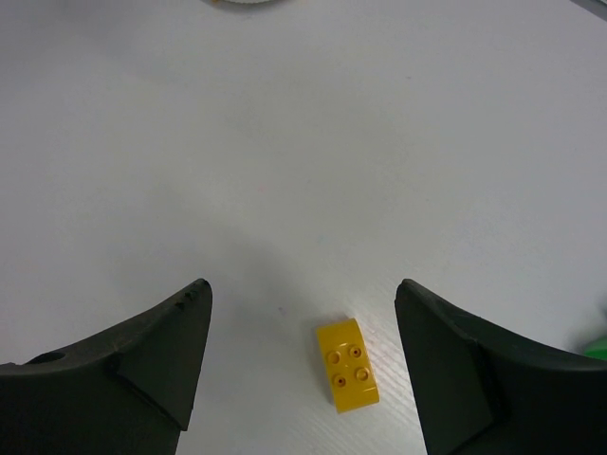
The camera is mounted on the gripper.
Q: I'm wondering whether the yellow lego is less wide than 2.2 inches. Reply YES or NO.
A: YES
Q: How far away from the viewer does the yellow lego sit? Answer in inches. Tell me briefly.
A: The yellow lego has a depth from the camera of 10.6 inches.
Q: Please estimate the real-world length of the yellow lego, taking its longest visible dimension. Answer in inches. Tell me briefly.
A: The longest measurement of the yellow lego is around 2.3 inches.
